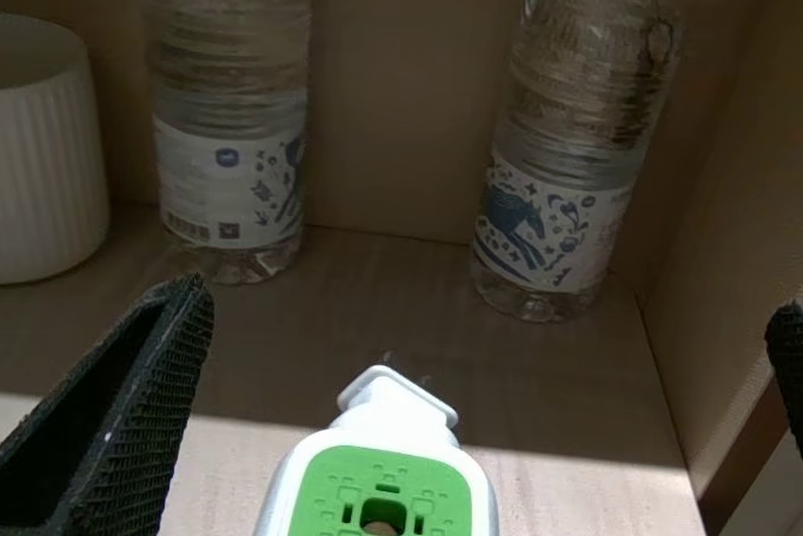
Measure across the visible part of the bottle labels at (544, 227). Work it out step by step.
True size ~ 6.1 cm
Edge pixels: (482, 210), (612, 247)
Size in pixels = sqrt((612 - 482)**2 + (247 - 210)**2) = 135 px
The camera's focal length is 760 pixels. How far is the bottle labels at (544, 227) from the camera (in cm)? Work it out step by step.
Distance from the camera = focal length * true size / size in pixels = 760 * 6.1 / 135 = 34.3 cm
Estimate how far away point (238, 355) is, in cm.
32.9
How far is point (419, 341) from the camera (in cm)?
34.7
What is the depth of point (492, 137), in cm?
37.1
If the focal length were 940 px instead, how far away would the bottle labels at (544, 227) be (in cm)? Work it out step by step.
Distance from the camera = focal length * true size / size in pixels = 940 * 6.1 / 135 = 42.5 cm
